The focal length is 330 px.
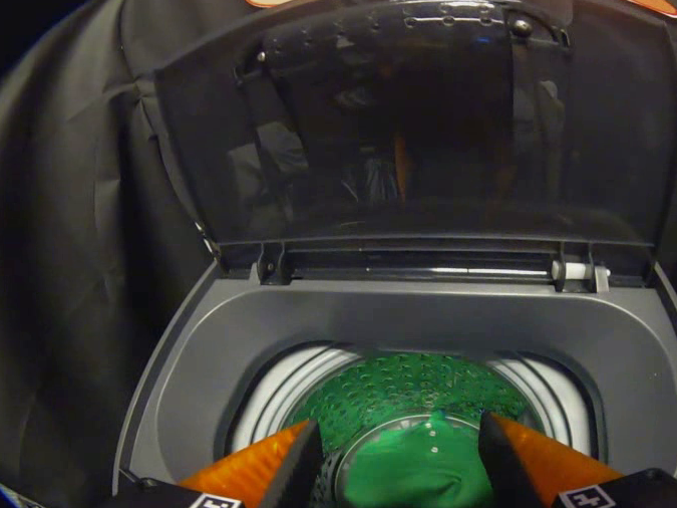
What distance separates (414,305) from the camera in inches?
9.01

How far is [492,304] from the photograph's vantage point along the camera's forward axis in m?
0.206

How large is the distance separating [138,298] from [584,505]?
904mm

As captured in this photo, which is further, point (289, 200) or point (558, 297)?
point (289, 200)

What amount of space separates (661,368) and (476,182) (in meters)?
0.194

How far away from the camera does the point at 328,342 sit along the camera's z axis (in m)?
0.279

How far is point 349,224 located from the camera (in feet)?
0.906

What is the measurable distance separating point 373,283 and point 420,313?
0.043m

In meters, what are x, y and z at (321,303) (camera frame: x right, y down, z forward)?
(-0.014, 0.044, 0.256)

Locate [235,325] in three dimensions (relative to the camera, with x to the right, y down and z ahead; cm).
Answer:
(-9.0, 6.7, 26.7)

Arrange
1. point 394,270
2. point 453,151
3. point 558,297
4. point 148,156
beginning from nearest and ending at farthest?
point 558,297 < point 453,151 < point 394,270 < point 148,156

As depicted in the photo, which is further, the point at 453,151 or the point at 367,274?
the point at 367,274

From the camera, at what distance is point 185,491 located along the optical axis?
0.066 m

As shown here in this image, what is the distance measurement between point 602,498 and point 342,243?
25.8cm

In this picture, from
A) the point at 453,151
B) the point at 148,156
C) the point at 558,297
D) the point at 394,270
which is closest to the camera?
the point at 558,297

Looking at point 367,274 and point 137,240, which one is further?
point 137,240

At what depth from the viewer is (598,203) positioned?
183 millimetres

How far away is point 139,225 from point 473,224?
74.8 centimetres

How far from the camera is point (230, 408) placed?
23.8 cm

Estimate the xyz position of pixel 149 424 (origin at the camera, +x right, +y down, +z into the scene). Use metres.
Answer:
(-0.143, 0.127, 0.175)

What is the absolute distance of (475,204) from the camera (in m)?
0.226

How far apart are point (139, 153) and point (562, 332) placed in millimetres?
840

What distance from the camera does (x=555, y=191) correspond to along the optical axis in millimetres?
195
